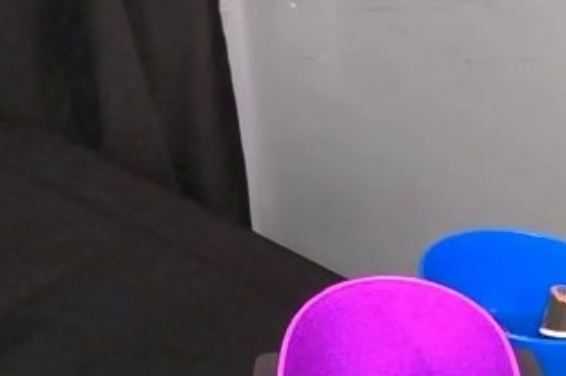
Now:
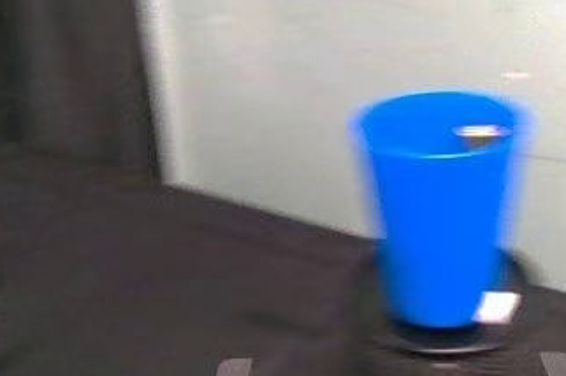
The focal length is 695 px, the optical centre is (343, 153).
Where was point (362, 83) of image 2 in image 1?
[443, 88]
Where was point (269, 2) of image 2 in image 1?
out of view
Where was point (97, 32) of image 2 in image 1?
[165, 19]
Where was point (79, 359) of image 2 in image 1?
out of view
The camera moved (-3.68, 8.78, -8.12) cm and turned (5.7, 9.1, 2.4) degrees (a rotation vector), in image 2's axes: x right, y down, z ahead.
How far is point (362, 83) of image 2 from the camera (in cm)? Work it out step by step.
Match in image 1: (443, 88)
Lens distortion: small
Corrected for the turn = (443, 88) rotated by (-5.7, -9.1, -2.4) degrees = (330, 156)
Shift in y = 156 - 83 = 73 px
Pixels from centre = 156 - 153 = 3 px
Depth = (focal length * move down - pixels from centre * move ahead) / shift = (695 * 8.78 - 3 * (-8.12)) / 73 = (6102.1 - (-24.36)) / 73 = 6126.46 / 73 = 83.9 cm
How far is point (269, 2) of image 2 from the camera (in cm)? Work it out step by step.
Match in image 1: out of view, so can't triangulate
Depth by eye ≈ 85.9 cm
